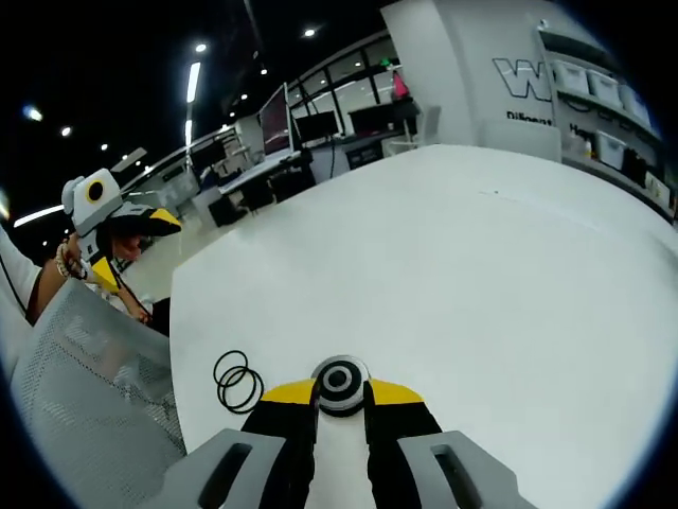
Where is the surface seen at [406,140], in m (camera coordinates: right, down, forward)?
(0.683, -1.364, 2.040)

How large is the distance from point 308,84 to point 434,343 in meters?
5.20

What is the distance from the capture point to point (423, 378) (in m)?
0.14

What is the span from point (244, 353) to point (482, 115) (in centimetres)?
227.3

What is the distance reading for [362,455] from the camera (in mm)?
105

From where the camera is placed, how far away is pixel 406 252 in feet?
0.86

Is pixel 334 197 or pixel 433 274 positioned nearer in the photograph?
pixel 433 274

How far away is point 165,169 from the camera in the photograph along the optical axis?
3560mm

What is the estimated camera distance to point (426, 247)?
26.3 cm

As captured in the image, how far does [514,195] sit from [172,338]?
63.0 cm

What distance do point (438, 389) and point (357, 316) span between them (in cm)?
10.0

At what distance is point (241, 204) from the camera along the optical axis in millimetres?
3568

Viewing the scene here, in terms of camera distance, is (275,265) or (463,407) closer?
(463,407)

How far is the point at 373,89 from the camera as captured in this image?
2.71 meters

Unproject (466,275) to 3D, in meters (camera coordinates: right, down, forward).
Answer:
(0.129, 0.007, 0.207)

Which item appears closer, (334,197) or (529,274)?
(529,274)

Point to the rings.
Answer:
[236,381]

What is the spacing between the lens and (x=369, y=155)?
6.616ft
